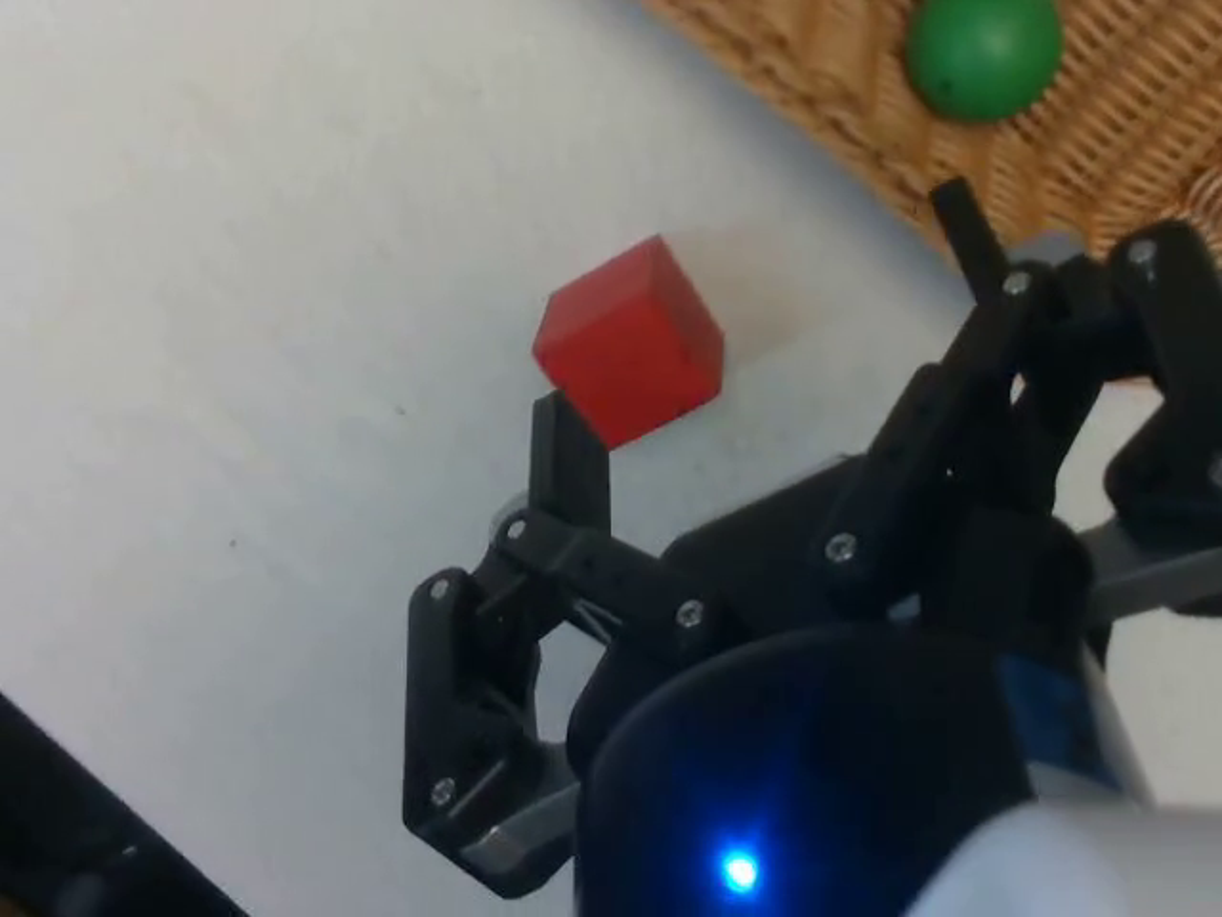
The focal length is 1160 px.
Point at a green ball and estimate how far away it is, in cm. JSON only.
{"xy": [982, 52], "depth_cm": 33.9}
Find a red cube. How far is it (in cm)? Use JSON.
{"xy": [627, 339], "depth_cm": 39.2}
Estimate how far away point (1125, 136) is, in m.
0.374
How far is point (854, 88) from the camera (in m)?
0.335
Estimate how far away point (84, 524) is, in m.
0.527
